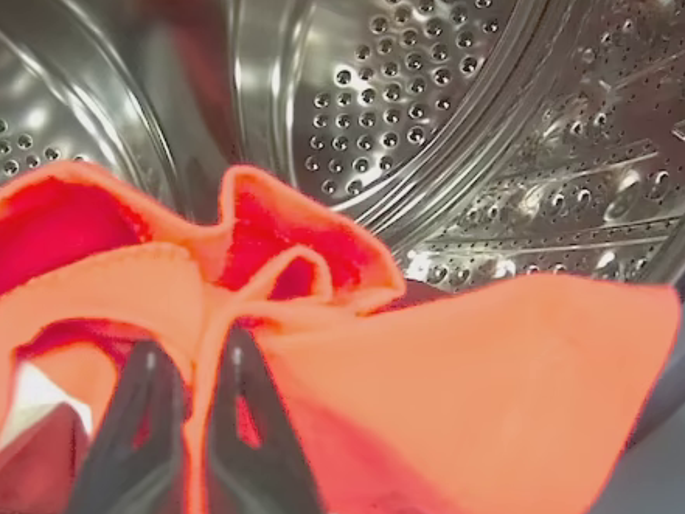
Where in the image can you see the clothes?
[474,415]

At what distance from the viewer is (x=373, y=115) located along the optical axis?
41.6 centimetres

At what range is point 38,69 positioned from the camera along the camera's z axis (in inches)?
15.63

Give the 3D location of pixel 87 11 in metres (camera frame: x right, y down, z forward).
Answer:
(-0.136, -0.134, 0.390)

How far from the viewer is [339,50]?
16.11 inches

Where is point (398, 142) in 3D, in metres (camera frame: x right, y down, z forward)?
(0.029, -0.061, 0.414)

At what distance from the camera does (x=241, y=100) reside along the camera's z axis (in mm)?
421

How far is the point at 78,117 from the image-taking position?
410 mm

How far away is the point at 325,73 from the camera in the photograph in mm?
414

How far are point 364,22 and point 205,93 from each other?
0.307ft

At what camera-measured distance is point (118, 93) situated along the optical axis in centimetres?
41.3

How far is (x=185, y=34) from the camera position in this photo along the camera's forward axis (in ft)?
1.321
